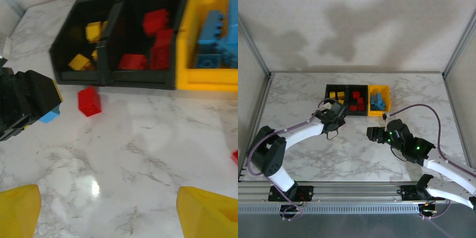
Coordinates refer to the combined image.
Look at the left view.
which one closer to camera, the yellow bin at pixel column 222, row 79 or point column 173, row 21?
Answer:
yellow bin at pixel column 222, row 79
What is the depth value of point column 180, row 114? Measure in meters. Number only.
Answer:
0.297
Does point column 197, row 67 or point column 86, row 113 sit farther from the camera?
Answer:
point column 86, row 113
